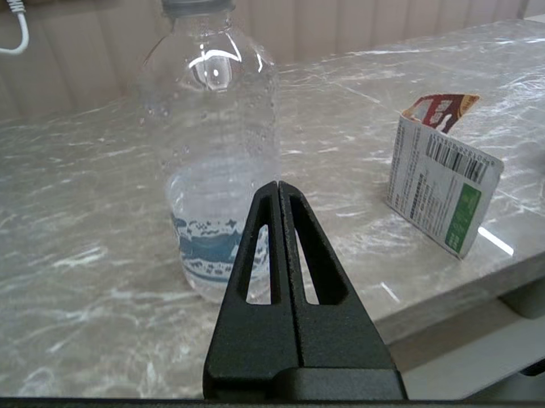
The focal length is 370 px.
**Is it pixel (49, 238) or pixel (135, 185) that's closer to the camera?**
pixel (49, 238)

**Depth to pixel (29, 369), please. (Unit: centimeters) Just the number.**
21.2

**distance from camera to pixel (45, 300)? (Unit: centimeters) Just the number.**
25.5

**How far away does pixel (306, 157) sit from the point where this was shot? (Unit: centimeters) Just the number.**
40.0

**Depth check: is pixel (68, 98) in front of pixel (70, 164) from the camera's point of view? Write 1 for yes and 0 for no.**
0

